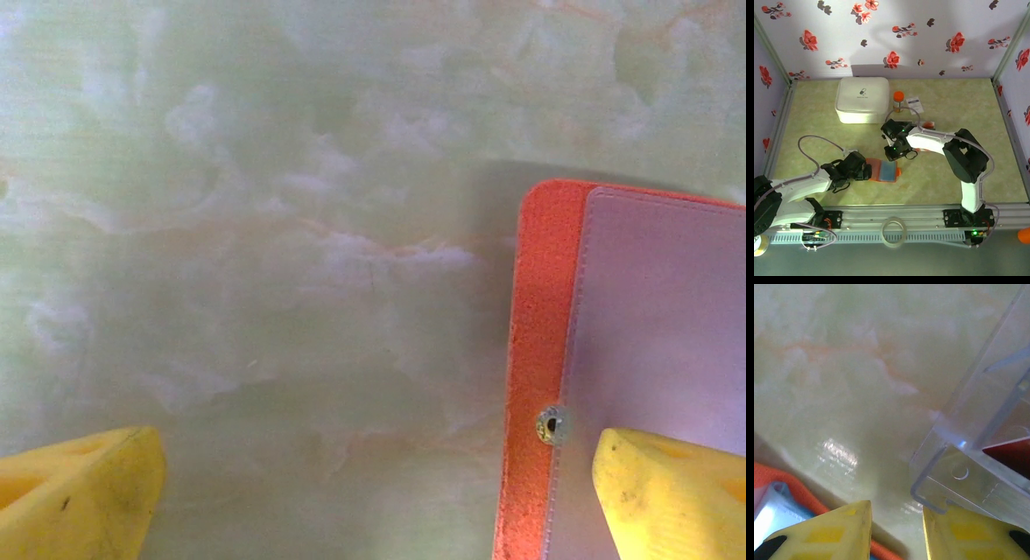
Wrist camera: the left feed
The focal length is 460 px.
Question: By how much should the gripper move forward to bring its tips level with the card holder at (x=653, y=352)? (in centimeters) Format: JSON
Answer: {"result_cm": 1.8}

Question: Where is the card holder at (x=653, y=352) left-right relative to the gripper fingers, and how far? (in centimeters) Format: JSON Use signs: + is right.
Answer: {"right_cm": 6.5}

